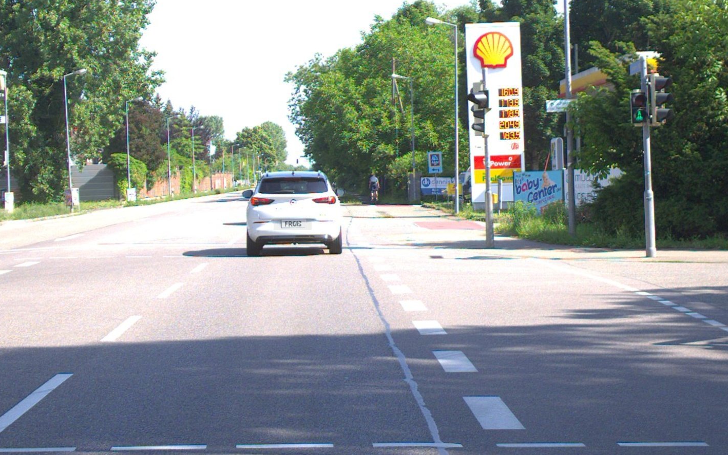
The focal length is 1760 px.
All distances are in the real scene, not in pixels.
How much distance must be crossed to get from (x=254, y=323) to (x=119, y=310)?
2564 millimetres

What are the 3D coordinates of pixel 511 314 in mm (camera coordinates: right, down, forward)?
(1577, 926, 18901)

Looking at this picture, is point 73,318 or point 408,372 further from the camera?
point 73,318

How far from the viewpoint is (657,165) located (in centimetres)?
3737

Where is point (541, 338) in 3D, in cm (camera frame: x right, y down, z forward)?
(165, 102, 1638)

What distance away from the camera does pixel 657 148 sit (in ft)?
119

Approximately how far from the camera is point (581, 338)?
16238mm

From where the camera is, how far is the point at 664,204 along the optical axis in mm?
30537

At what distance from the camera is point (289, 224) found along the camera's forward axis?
107ft

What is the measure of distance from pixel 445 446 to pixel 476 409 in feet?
5.10

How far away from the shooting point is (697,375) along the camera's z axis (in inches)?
533

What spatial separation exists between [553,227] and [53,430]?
30657mm

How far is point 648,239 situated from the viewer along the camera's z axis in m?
35.9

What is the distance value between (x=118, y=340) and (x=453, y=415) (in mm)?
6092

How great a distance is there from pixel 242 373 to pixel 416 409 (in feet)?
8.07

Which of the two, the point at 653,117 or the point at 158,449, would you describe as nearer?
the point at 158,449

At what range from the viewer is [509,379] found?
13.3 meters

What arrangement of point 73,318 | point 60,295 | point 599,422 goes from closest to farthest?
point 599,422 → point 73,318 → point 60,295

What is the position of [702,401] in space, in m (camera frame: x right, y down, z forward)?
(2.31, 1.18, 12.06)

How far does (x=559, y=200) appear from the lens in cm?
4841

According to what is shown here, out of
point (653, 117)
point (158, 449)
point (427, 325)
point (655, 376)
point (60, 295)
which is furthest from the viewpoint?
point (653, 117)

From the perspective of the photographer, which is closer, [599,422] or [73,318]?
[599,422]

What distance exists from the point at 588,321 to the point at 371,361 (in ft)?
13.4
